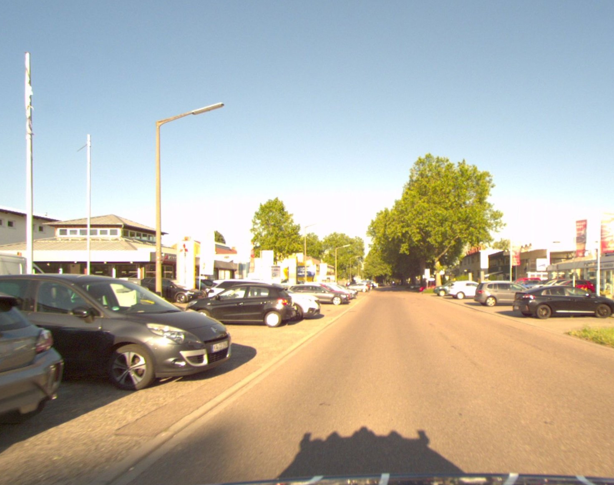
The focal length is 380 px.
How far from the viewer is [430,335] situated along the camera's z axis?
10.0 metres

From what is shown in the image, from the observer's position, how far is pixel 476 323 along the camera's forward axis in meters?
12.5

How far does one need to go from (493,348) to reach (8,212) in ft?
152

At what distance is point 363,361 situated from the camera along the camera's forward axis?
7860 millimetres

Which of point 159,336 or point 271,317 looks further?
point 271,317

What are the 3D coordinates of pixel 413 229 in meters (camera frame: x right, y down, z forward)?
(15.11, -1.94, 51.27)

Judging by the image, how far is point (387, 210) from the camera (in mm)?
48819

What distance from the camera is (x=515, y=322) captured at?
12504 mm

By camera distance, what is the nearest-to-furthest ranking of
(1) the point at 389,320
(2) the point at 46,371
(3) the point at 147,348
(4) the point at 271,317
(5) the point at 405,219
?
(2) the point at 46,371 < (3) the point at 147,348 < (4) the point at 271,317 < (1) the point at 389,320 < (5) the point at 405,219

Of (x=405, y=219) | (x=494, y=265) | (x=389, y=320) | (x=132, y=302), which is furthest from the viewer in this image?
(x=494, y=265)

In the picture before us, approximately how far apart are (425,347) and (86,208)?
1762cm

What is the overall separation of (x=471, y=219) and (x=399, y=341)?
39.0 m

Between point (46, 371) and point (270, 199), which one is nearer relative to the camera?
point (46, 371)

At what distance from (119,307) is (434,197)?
46471 millimetres

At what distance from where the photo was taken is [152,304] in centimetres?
725

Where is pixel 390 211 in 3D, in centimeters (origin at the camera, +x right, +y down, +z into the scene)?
(1129, -408, 4894)

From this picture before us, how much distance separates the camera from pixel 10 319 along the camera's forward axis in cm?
454

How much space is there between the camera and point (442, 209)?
45374mm

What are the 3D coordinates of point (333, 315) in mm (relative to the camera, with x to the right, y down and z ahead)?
(1538, 3737, 19289)

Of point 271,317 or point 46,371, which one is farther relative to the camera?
point 271,317

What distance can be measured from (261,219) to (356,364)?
2208 inches

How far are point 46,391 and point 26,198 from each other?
15.4 meters

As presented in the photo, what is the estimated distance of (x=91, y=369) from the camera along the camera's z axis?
588 centimetres
